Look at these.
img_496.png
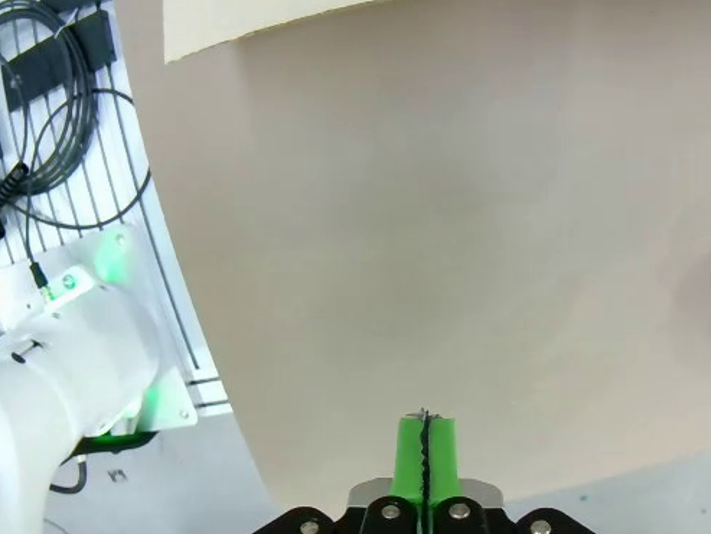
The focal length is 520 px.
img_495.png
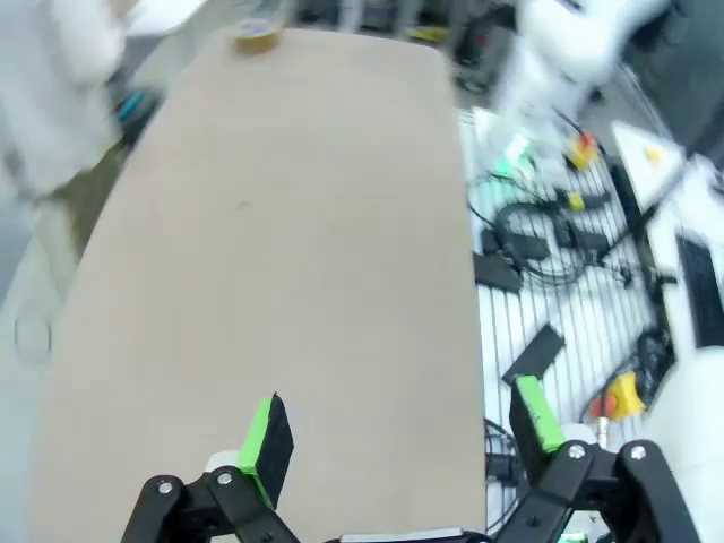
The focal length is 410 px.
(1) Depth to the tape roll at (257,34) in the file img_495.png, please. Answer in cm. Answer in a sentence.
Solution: The tape roll at (257,34) in the file img_495.png has a depth from the camera of 79 cm.
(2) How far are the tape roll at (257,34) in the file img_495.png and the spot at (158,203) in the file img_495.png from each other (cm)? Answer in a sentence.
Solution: Taking depth into account, the tape roll at (257,34) in the file img_495.png and the spot at (158,203) in the file img_495.png are 48 cm apart.
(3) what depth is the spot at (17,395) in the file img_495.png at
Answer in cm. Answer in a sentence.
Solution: Measured from the camera, the spot at (17,395) in the file img_495.png is 117 cm away.
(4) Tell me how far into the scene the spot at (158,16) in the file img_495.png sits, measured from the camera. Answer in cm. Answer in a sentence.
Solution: The spot at (158,16) in the file img_495.png has a depth from the camera of 94 cm.
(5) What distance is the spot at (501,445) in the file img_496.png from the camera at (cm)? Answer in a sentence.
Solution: The camera depth at the spot at (501,445) in the file img_496.png is 40 cm.
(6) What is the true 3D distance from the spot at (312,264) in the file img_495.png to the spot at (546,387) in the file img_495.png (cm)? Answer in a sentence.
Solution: The distance of the spot at (312,264) in the file img_495.png from the spot at (546,387) in the file img_495.png is about 47 cm.
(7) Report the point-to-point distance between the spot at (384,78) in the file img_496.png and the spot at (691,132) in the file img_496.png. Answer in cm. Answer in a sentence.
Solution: The actual distance between the spot at (384,78) in the file img_496.png and the spot at (691,132) in the file img_496.png is close to 22 cm.
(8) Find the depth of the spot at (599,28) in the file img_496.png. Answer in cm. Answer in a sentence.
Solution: The spot at (599,28) in the file img_496.png is at a depth of 30 cm.
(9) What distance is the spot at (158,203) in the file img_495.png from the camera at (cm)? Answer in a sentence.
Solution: Looking through the camera, the spot at (158,203) in the file img_495.png is about 60 cm away.
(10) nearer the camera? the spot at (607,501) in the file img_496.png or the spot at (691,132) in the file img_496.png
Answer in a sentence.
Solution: From the camera's viewpoint, the closer of the spot at (607,501) in the file img_496.png and the spot at (691,132) in the file img_496.png is the spot at (691,132) in the file img_496.png.
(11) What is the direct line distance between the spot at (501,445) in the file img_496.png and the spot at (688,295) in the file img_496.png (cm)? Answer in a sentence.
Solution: Measured in 3D, the distance from the spot at (501,445) in the file img_496.png to the spot at (688,295) in the file img_496.png is 19 cm.
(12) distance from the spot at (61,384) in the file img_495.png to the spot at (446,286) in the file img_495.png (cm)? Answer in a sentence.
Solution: A straight line from the spot at (61,384) in the file img_495.png to the spot at (446,286) in the file img_495.png would be 56 cm long.
